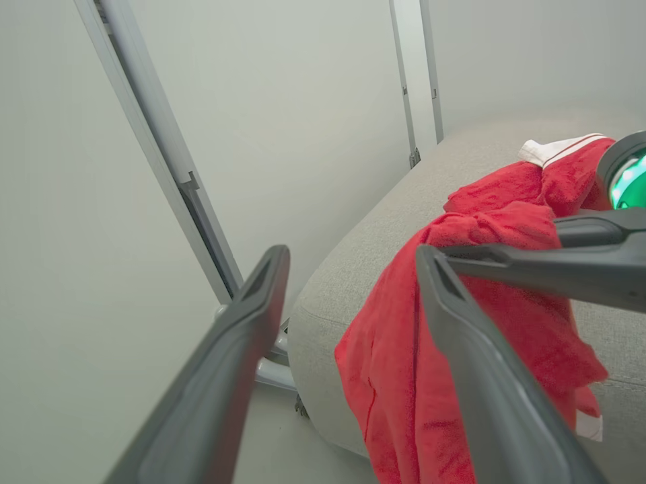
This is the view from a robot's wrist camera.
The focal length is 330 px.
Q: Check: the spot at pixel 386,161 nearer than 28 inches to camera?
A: No.
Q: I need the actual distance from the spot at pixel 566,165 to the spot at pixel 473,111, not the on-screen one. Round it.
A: 45 inches.
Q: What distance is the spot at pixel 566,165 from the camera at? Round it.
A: 11 inches.
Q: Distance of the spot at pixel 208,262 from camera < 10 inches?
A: No.
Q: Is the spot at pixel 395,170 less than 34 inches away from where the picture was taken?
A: No.
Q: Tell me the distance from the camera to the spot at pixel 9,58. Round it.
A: 16 inches.
